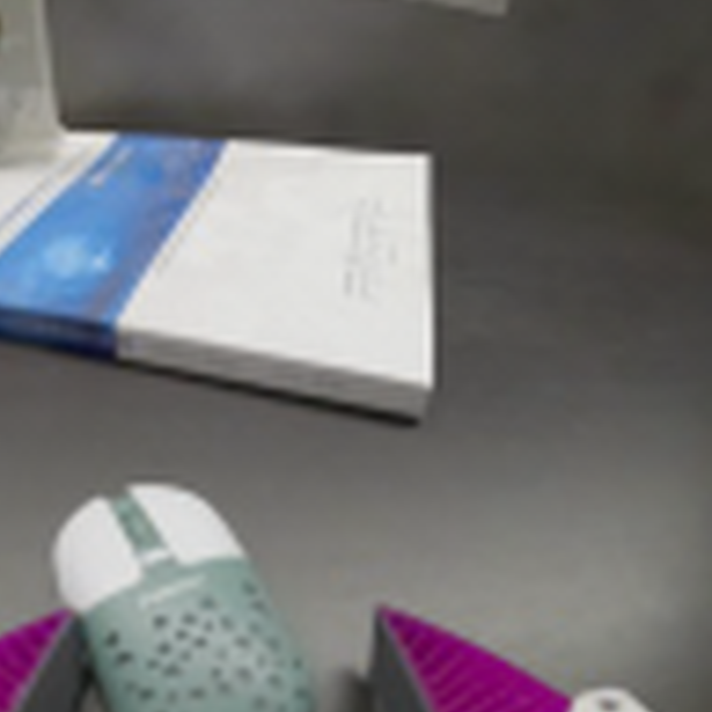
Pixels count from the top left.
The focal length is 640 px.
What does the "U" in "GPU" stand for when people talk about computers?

Unit

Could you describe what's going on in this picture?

A robot or hand-held gripper with purple-topped jaws is reaching over a dark grey surface, with a white and green computer mouse by its left jaw. Further back lies a thick white book or box with a band across it, and part of a pale object shows at the upper left. The picture is rather blurry.

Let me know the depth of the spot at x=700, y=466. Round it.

About 34 cm.

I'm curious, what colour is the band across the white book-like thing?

The band is blue.

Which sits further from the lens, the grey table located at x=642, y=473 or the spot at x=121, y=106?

The spot at x=121, y=106.

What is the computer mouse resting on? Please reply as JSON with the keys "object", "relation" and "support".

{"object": "computer mouse", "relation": "on", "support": "dark grey surface"}

